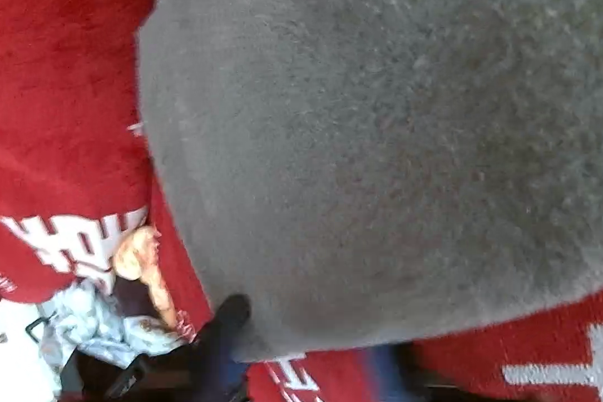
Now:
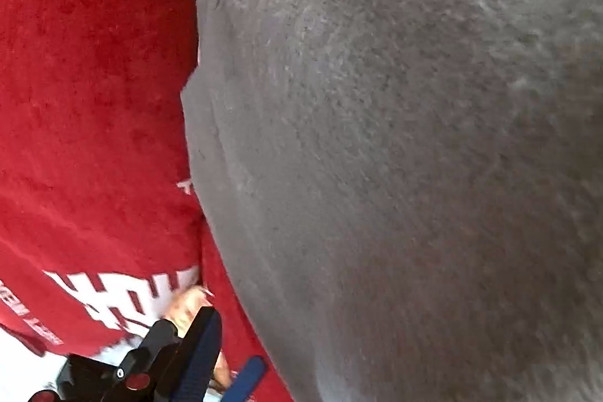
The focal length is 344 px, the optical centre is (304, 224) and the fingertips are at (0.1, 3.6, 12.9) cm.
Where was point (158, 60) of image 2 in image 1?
[118, 7]
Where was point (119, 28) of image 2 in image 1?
out of view
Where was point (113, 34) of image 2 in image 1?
out of view
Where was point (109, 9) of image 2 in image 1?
out of view
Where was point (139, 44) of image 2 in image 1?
out of view
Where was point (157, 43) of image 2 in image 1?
out of view
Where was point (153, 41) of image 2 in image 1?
out of view
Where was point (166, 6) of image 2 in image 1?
out of view
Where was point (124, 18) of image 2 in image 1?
out of view
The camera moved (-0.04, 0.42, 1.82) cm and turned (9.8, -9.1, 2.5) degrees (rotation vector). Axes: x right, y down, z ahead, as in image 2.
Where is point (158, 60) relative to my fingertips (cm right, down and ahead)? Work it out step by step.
In image 1: (118, 7)
Lens distortion: too large to triangulate
Estimated depth ≈ 26.7 cm
Right of the camera ≈ -13.4 cm
Down from the camera ≈ -14.9 cm
From the fingertips = (right, down, depth) − fingertips = (-13.4, -14.9, 26.7) − (0.1, 3.6, 12.9) = (-13.5, -18.5, 13.8) cm
Between the fingers? no
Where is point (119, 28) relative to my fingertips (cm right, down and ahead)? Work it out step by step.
In image 1: out of view, so can't triangulate
Estimated depth ≈ 21.9 cm
Right of the camera ≈ -15.3 cm
Down from the camera ≈ -16.2 cm
From the fingertips = (right, down, depth) − fingertips = (-15.3, -16.2, 21.9) − (0.1, 3.6, 12.9) = (-15.4, -19.8, 9.0) cm
Between the fingers? no
